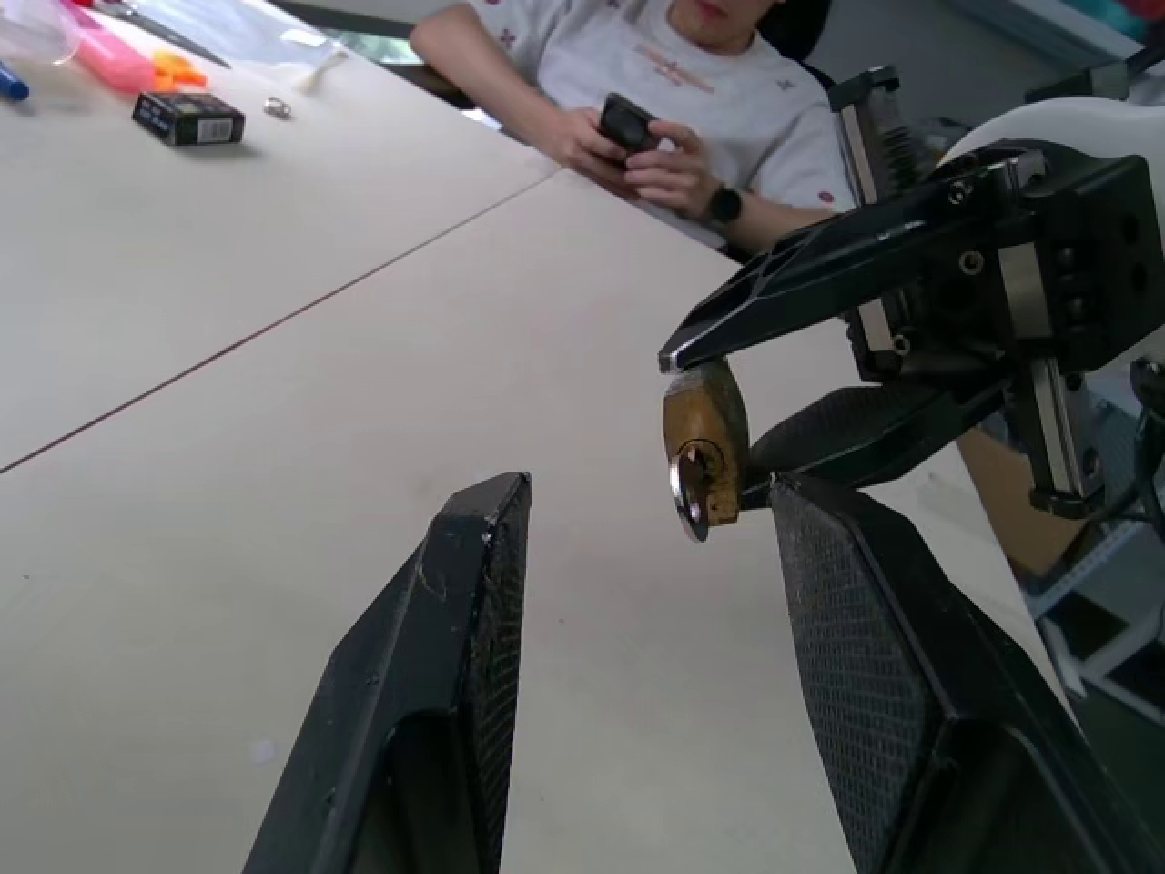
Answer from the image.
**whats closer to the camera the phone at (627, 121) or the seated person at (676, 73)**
the phone

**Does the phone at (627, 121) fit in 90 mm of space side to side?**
yes

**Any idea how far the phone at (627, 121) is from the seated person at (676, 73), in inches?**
approximately 9.0 in

